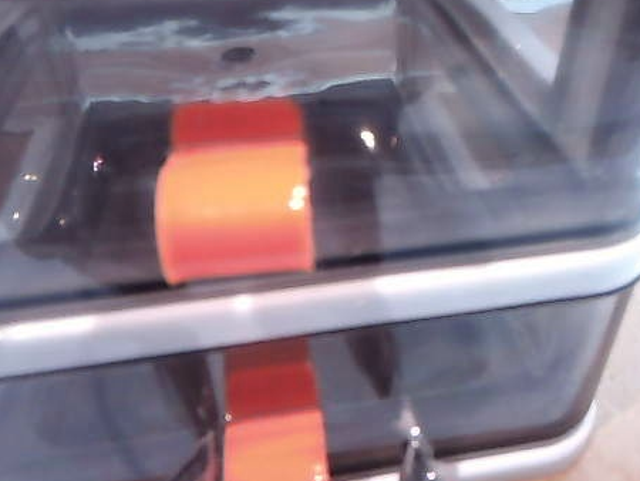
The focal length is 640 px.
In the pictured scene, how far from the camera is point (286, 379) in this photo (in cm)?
9.8

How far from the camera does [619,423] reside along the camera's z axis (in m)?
0.137

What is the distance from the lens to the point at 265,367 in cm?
9.8

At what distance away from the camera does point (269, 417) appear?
9.6 centimetres

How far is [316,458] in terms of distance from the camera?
0.093 m

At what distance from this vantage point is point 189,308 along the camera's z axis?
3.61 inches
